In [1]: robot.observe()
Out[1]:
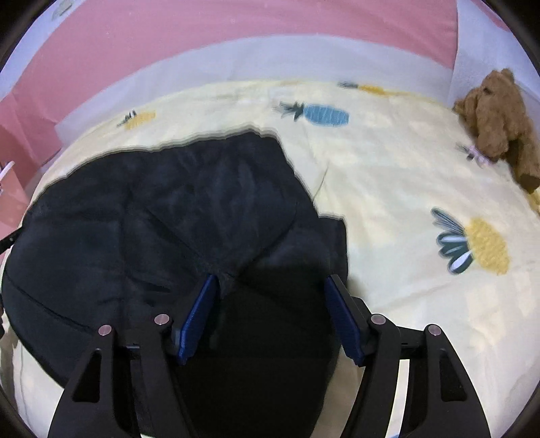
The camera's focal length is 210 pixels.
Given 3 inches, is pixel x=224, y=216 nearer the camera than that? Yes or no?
No
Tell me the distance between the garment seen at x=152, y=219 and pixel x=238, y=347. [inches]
4.5
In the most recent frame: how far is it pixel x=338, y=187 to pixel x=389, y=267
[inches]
4.9
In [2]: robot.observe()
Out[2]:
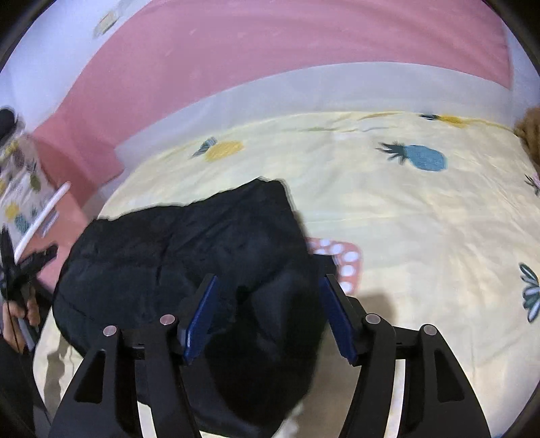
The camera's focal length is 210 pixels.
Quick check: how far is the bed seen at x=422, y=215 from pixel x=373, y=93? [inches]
16.8
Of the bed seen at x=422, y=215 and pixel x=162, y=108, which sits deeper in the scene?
pixel x=162, y=108
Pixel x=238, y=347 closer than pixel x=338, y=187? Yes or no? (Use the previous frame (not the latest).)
Yes
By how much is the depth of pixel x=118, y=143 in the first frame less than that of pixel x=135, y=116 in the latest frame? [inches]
7.9
